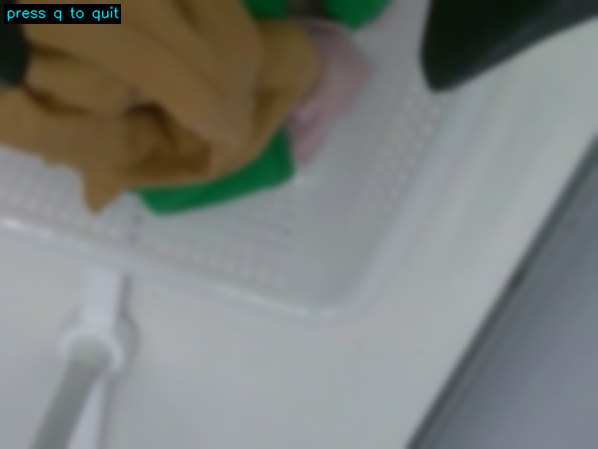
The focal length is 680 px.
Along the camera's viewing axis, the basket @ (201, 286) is 40 cm out.
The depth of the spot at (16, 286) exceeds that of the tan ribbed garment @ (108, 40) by 27 cm.
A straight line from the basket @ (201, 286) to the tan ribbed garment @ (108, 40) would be 17 cm long.
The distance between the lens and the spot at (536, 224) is 50 cm.
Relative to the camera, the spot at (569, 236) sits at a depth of 54 cm.
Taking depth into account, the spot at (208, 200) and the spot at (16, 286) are 24 cm apart.
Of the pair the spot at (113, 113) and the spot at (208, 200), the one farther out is the spot at (208, 200).
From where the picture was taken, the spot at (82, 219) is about 39 cm away.
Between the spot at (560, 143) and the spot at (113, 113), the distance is 30 cm.
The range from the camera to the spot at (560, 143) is 46 cm.
